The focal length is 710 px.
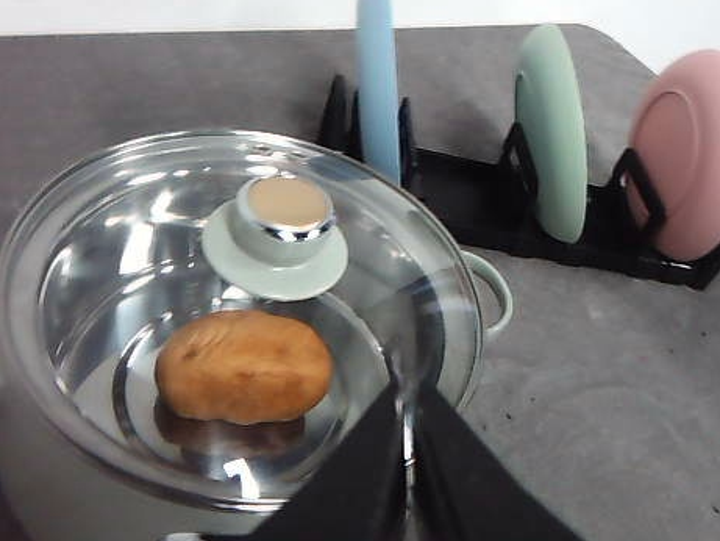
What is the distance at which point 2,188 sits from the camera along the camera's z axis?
1.852ft

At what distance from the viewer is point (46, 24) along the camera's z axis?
71.4 cm

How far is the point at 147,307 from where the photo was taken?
1.489 feet

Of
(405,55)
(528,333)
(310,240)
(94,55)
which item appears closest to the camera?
(310,240)

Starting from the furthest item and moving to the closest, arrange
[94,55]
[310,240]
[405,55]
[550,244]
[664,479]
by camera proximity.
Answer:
[405,55] > [94,55] > [550,244] > [664,479] > [310,240]

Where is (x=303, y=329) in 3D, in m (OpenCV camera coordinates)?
(-0.032, 0.033, 0.411)

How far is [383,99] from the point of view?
51.8cm

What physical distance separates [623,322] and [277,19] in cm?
52.9

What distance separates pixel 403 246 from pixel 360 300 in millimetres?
55

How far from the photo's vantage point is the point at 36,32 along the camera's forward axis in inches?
28.16

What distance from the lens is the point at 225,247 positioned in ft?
1.116

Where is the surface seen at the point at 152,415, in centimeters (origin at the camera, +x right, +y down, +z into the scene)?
(-11.7, 8.1, 42.1)

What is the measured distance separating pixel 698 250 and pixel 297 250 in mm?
455

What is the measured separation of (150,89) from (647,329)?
0.524 metres

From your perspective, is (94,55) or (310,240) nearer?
(310,240)

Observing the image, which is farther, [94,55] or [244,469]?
[94,55]

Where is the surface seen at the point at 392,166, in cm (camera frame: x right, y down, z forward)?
(2.5, -8.0, 54.3)

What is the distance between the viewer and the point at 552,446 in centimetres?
52.1

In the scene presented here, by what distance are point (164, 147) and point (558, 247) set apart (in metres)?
0.387

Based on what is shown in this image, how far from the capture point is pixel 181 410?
0.399 metres

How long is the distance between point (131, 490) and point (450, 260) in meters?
0.217

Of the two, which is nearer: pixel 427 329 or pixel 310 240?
pixel 310 240

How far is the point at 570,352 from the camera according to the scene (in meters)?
0.593
